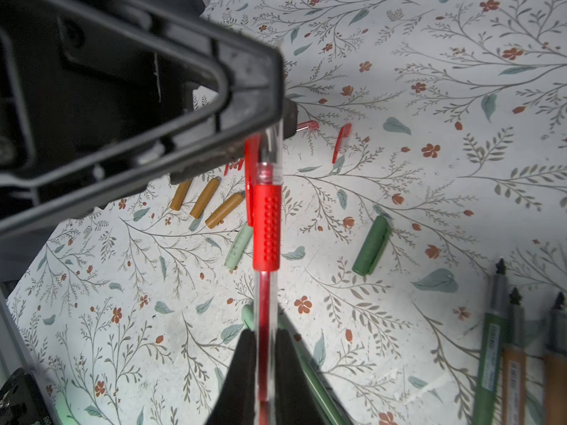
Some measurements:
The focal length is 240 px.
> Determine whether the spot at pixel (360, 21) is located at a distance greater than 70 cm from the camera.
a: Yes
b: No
b: No
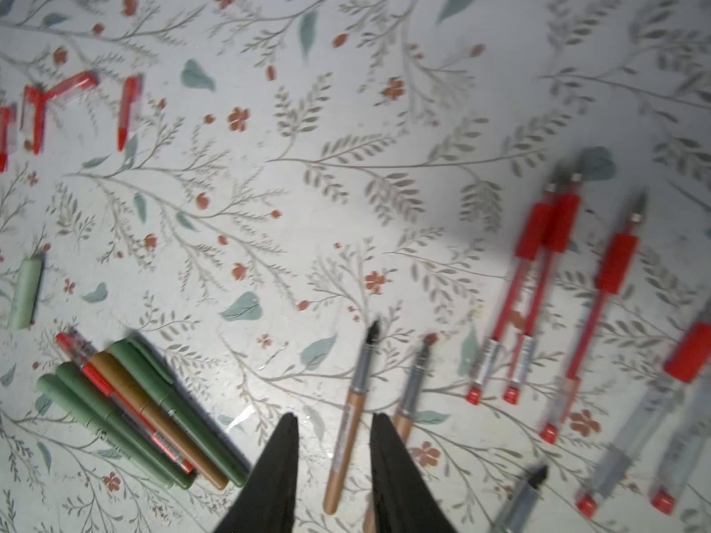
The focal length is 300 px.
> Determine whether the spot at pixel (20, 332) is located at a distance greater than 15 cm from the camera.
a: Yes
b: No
a: Yes
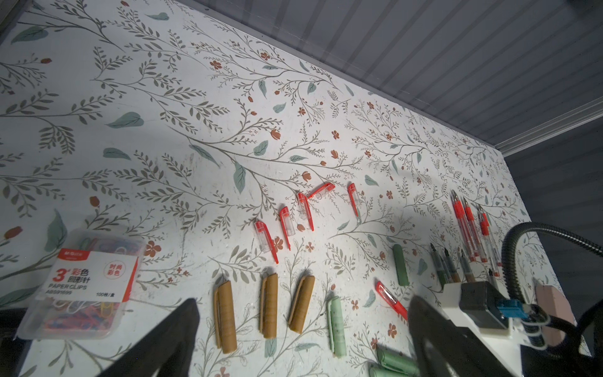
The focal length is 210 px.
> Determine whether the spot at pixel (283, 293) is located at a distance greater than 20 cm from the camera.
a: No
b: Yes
b: Yes
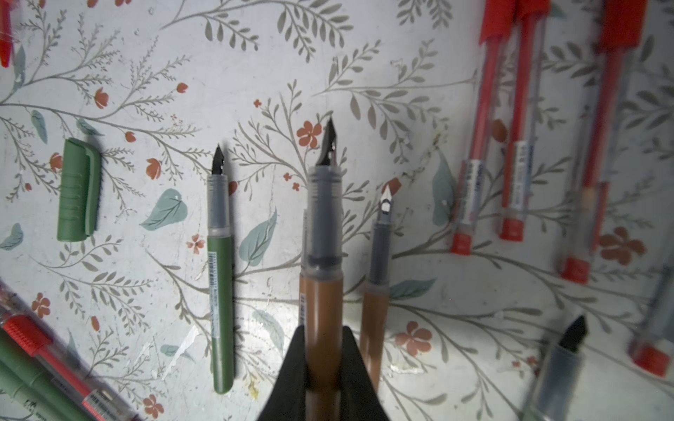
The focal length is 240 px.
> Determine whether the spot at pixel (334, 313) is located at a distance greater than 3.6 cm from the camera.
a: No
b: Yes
b: Yes
